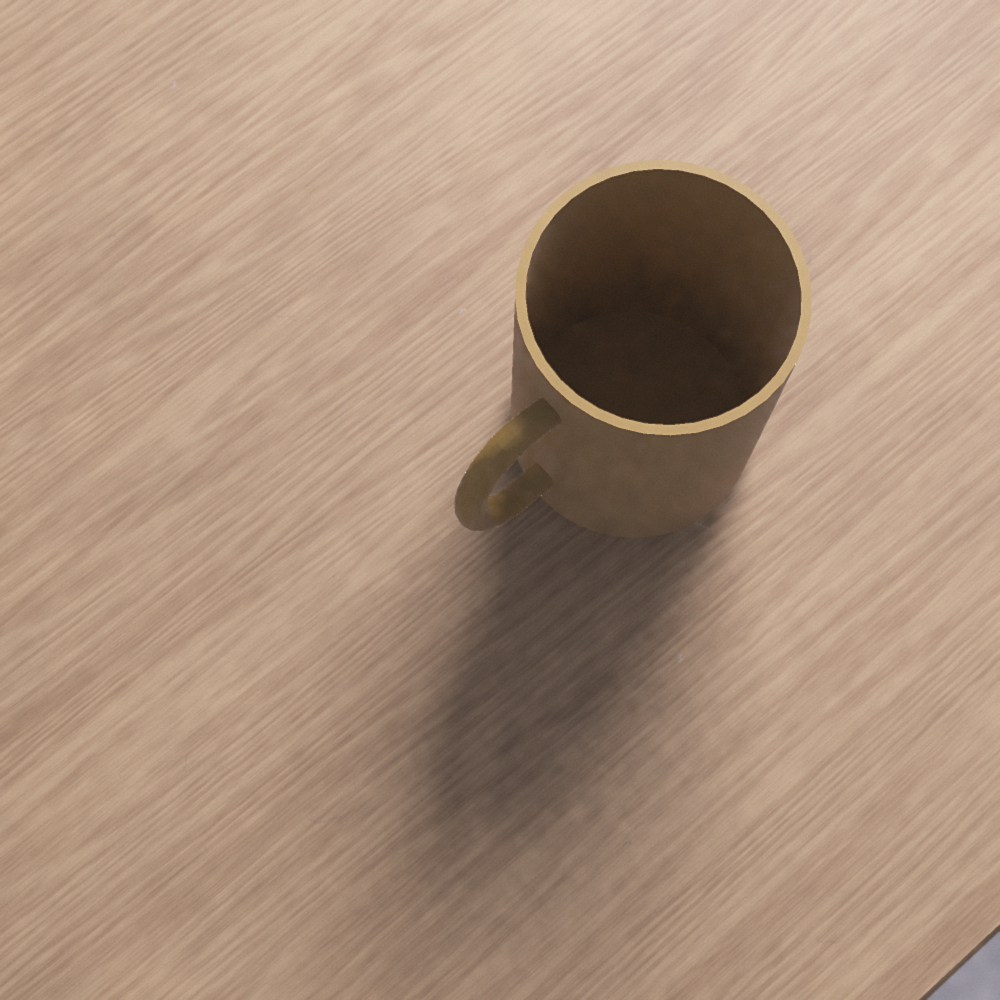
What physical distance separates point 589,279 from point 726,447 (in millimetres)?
94

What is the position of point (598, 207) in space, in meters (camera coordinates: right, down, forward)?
(0.030, -0.089, 0.514)

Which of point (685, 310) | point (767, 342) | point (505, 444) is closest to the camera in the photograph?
point (505, 444)

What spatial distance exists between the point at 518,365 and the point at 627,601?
4.21 inches

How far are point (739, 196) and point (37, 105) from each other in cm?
28.2

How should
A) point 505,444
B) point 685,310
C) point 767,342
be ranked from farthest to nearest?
point 685,310, point 767,342, point 505,444

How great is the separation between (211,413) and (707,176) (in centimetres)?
20.1

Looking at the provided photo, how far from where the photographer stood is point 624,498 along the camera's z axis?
0.54 metres

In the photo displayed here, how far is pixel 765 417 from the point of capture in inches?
20.02

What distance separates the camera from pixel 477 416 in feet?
1.96

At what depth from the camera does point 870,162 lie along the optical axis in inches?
24.61

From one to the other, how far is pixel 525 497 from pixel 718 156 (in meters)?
0.16

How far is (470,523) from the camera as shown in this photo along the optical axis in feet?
1.72

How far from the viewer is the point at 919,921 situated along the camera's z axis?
0.55m

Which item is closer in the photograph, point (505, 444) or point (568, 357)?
point (505, 444)

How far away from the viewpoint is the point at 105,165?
0.62 meters

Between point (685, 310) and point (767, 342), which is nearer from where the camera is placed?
point (767, 342)

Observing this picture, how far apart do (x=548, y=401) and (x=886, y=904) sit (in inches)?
8.04

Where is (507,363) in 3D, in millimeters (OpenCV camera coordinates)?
(3, -49, 602)

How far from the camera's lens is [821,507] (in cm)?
58.8

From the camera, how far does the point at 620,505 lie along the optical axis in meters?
0.55

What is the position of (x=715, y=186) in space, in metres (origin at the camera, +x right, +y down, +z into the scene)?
(0.064, -0.093, 0.501)
